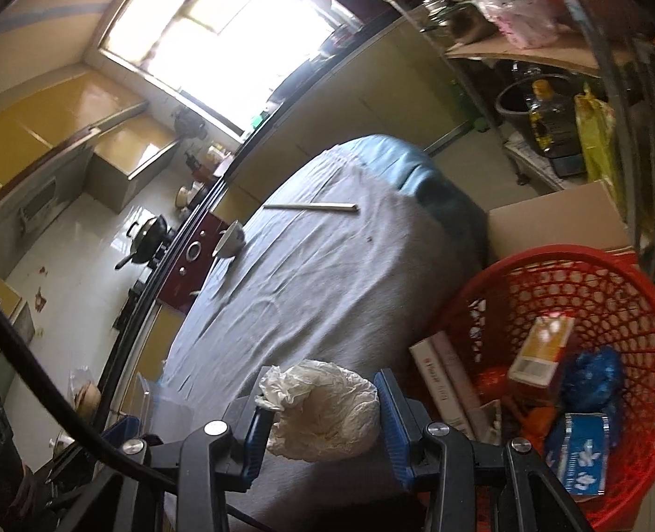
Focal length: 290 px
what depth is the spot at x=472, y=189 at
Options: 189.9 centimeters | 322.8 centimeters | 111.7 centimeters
111.7 centimeters
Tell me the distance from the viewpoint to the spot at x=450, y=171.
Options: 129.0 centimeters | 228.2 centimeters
129.0 centimeters
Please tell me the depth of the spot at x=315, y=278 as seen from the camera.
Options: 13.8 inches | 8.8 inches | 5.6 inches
13.8 inches
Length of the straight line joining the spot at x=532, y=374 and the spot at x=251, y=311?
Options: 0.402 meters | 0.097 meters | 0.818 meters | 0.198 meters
0.402 meters
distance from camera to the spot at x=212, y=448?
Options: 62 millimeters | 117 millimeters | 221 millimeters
62 millimeters
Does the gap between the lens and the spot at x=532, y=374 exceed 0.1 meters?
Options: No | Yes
Yes
